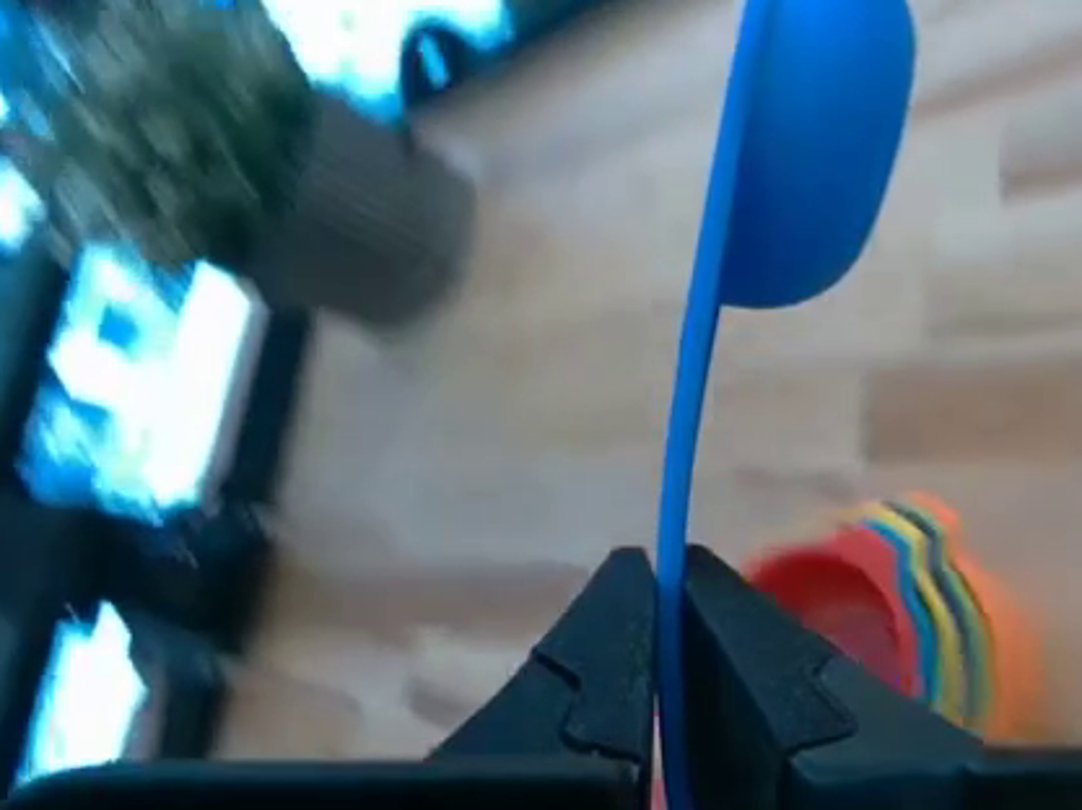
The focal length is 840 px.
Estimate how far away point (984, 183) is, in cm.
29.7
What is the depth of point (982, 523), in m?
0.266
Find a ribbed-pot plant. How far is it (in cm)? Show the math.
Pixel: (195, 159)
Endpoints: (219, 266), (282, 38)
Size in the image = sqrt((282 - 219)^2 + (266 - 38)^2) = 237 px
Real size: about 12.5 cm
Depth = focal length * real size / size in the image = 840 * 12.5 / 237 = 44.3 cm
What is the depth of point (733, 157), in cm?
9.8
